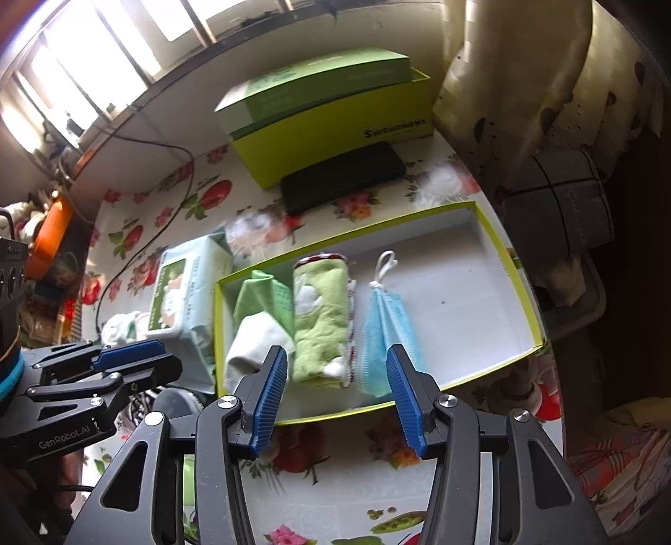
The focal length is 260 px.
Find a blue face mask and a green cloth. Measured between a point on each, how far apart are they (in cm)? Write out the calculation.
Blue face mask: at (388, 326), depth ≈ 19.5 cm
Green cloth: at (320, 282), depth ≈ 21.6 cm
Offset in the image plane ≈ 6.3 cm
Depth offset = 21.6 − 19.5 = 2.1 cm
Total distance = √(offset in the image plane² + depth offset²) = √(6.3² + 2.1²) = 6.6 cm
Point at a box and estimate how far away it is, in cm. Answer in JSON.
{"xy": [392, 112], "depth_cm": 28.1}
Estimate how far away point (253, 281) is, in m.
0.228
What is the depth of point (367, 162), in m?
0.309
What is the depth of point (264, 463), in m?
0.202
